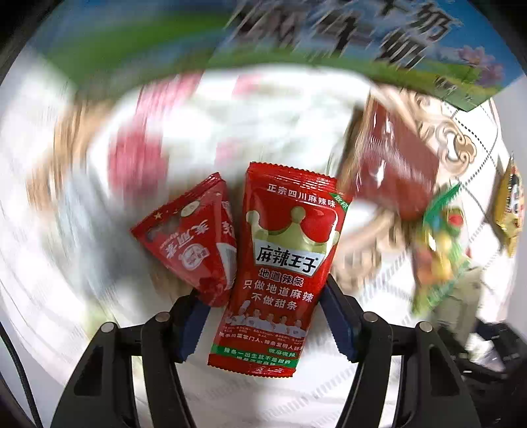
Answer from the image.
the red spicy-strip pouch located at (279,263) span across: 4.2 centimeters.
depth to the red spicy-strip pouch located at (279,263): 8.9 centimeters.
